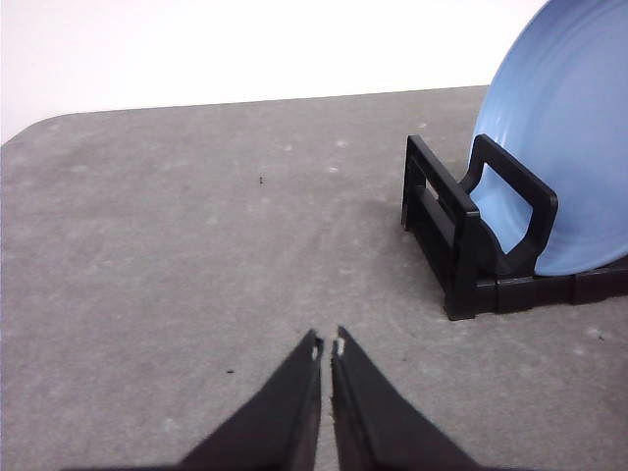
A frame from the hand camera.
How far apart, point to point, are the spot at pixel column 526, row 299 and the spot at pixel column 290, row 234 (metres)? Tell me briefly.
~0.189 m
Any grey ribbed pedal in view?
No.
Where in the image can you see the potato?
I'd need a view that shows the potato, and this one doesn't.
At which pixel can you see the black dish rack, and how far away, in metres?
column 471, row 236, 0.254 m
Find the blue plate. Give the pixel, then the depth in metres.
column 569, row 147, 0.309 m
